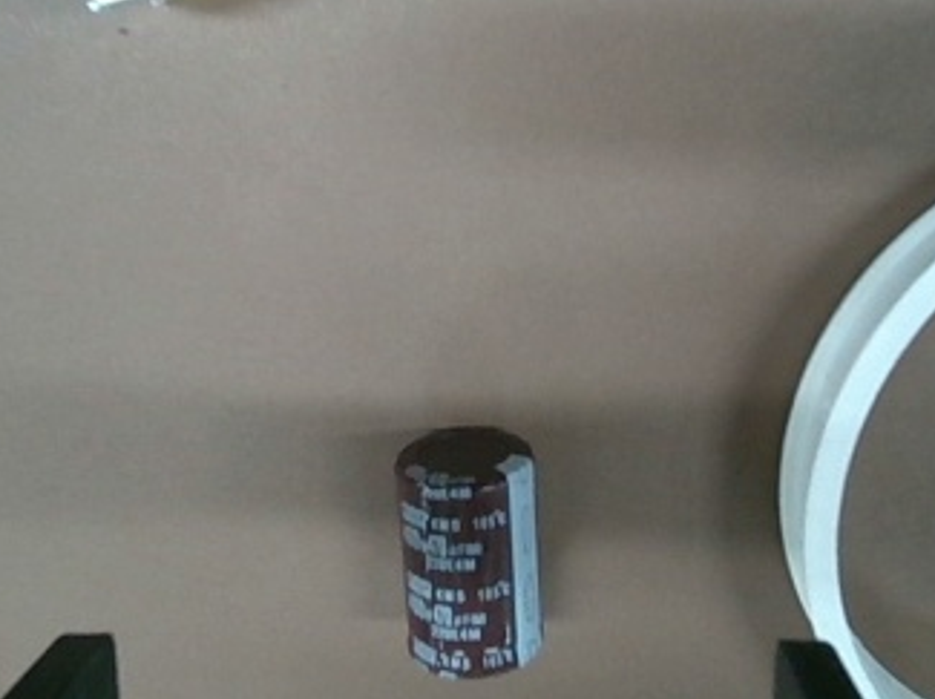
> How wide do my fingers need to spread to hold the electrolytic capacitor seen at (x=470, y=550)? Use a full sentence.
The estimated width of the electrolytic capacitor seen at (x=470, y=550) is 2.9cm.
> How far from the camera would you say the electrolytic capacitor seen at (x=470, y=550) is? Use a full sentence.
Along the camera's viewing axis, the electrolytic capacitor seen at (x=470, y=550) is 22.9cm out.
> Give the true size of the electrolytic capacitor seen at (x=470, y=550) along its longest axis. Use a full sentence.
The longest measurement of the electrolytic capacitor seen at (x=470, y=550) is around 5.3cm.
